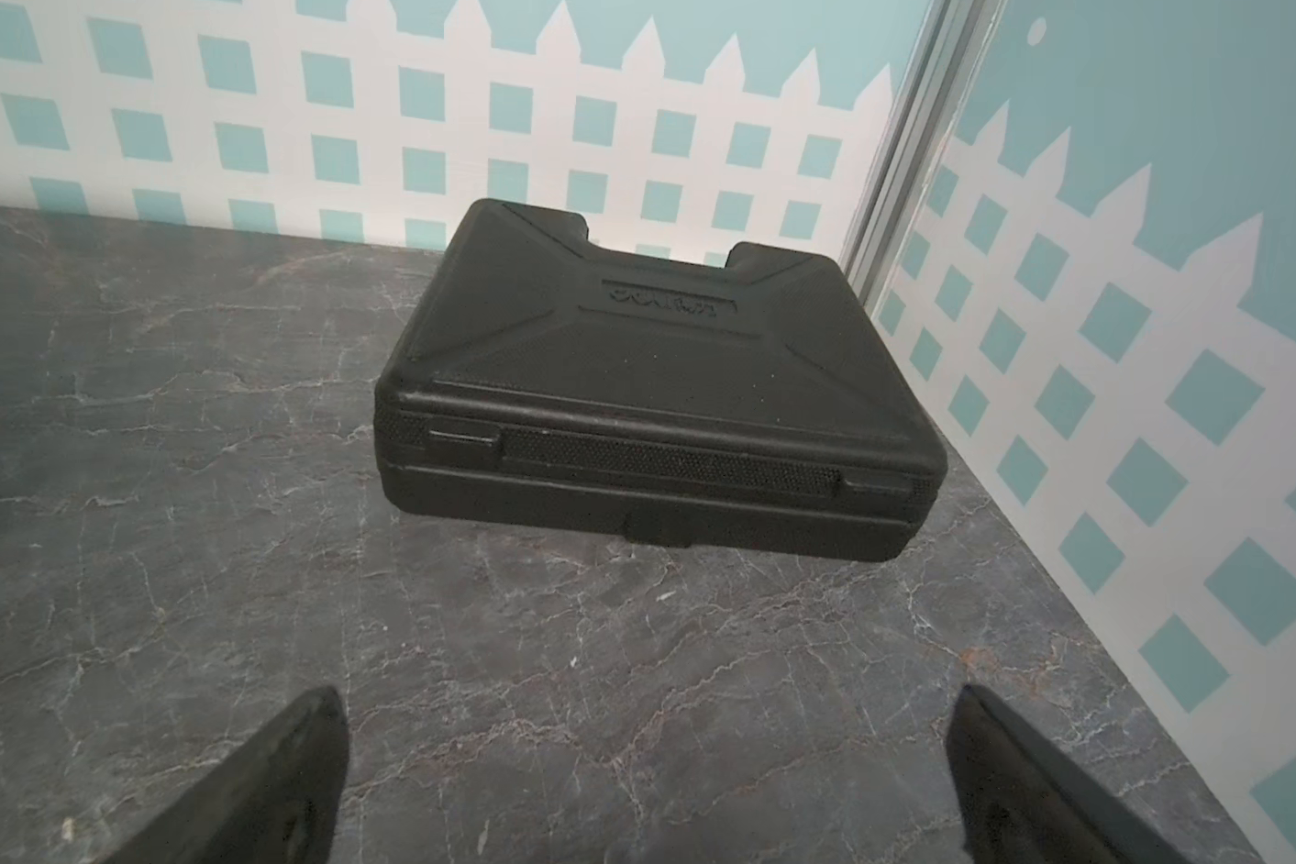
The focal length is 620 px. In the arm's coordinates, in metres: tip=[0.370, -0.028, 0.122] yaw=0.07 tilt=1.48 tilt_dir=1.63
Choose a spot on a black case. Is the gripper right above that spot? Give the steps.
Black case: pixel (642, 367)
Spot straight below the gripper: below the picture
Error right in the picture ~ 0.002 m
Error up in the picture ~ 0.169 m
Picture right, in the arm's axes = (cos(yaw), sin(yaw)) = (cos(0.07), sin(0.07)) = (0.998, 0.070)
Picture up, in the arm's axes = (-sin(yaw), cos(yaw)) = (-0.070, 0.998)
Move = error right * picture right + error up * picture up = 0.002 * (0.998, 0.070) + 0.169 * (-0.070, 0.998) = (-0.010, 0.169) m
New position = tip + move = (0.370, -0.028) + (-0.010, 0.169) = (0.360, 0.141) m
Length of the move = sqrt((-0.010)**2 + 0.169**2) = 0.169 m
Lined up (within 0.02 m)? 0.169 >= 0.02, so no
